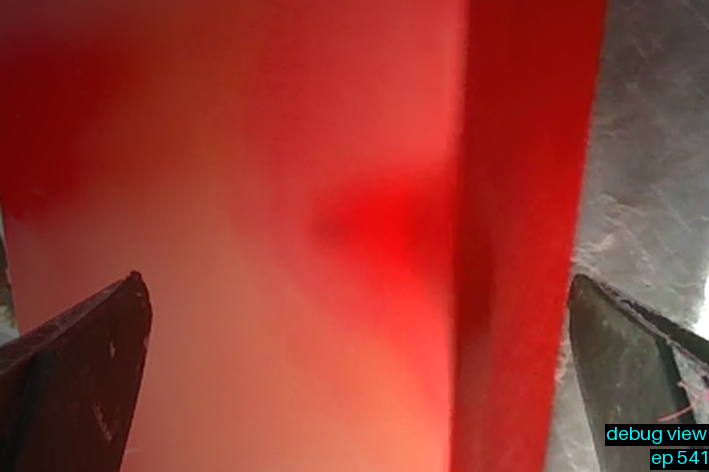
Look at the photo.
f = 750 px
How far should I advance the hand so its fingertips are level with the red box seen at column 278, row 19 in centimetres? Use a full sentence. Along where the gripper points, the separation between its tips and the red box seen at column 278, row 19 is 4 centimeters.
